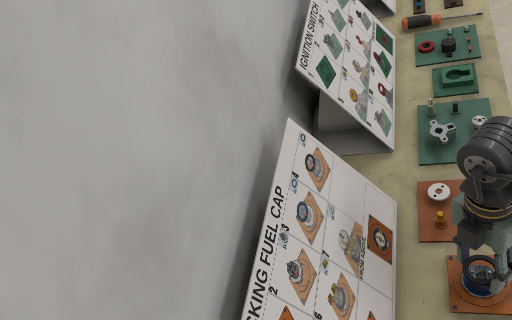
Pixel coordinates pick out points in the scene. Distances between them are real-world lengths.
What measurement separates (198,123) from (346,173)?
33.6 centimetres

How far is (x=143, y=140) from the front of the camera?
51.2cm

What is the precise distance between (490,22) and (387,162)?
51.5 cm

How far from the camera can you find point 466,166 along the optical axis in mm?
569

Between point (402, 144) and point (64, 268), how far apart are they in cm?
80.4

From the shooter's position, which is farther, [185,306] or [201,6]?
[201,6]

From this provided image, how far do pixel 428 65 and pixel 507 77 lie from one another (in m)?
1.235

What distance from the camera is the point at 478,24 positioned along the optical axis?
120.0cm

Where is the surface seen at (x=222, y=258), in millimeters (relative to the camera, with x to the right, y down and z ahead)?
(-48, 142, 667)

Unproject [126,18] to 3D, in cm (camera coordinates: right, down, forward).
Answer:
(-14.0, -15.3, 50.1)

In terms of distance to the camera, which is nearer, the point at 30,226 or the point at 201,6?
the point at 30,226

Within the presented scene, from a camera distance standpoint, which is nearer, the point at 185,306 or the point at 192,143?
the point at 185,306

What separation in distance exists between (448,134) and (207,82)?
1.833 ft

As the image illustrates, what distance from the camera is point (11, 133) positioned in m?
0.356

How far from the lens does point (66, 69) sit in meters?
0.414

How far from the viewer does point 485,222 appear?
2.017ft

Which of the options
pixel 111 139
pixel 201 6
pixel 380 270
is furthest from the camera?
pixel 380 270

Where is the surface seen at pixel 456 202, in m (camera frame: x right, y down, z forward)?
(0.281, 0.060, 0.649)

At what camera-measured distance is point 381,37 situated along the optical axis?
121.2 cm

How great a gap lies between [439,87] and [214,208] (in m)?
0.698

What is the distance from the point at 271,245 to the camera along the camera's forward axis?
2.159ft

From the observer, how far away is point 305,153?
0.793 meters

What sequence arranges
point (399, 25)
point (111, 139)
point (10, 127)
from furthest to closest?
point (399, 25) → point (111, 139) → point (10, 127)
